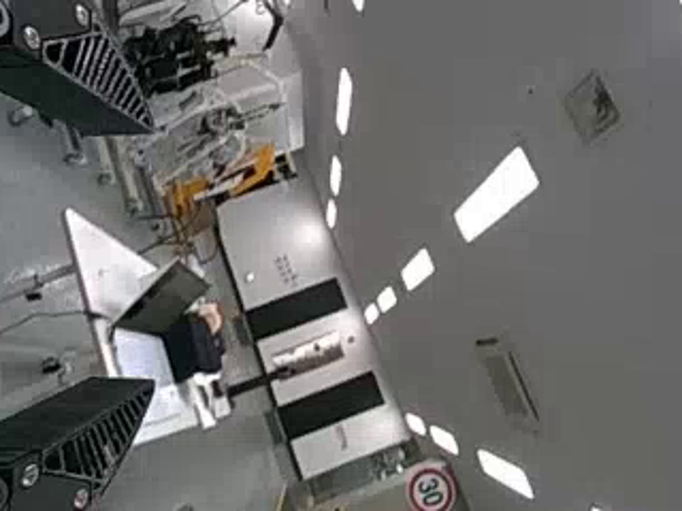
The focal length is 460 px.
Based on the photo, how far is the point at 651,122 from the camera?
188.4cm

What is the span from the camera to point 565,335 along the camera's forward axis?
3045 mm

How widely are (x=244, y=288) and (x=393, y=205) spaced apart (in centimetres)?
430.2

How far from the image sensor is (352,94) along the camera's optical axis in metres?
5.565

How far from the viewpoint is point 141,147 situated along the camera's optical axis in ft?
15.425

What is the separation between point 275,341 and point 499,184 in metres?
6.742

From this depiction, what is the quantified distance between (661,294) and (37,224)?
3.158m

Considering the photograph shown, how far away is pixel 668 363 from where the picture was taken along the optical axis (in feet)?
7.448

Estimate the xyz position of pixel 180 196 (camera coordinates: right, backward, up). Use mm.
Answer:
(-2272, -6409, 827)

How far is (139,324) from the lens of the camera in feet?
3.949

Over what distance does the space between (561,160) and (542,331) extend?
1.339 meters

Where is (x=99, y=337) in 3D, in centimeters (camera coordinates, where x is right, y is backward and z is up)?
(-54.7, -101.9, -18.6)

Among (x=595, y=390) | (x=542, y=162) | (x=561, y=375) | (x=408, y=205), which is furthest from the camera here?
(x=408, y=205)

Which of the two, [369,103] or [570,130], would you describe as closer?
[570,130]

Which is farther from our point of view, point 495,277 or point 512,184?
point 495,277

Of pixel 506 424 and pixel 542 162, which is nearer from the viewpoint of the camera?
pixel 542 162

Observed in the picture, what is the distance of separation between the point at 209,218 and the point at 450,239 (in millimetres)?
2373

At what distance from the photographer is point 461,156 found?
3547 mm

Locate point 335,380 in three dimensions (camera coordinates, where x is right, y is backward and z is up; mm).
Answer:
(-123, -9339, -2511)

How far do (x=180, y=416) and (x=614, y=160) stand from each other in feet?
6.856

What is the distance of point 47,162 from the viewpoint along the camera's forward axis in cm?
286.1

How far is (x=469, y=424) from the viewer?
5.631 meters

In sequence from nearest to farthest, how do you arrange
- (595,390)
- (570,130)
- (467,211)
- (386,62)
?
(570,130), (595,390), (467,211), (386,62)
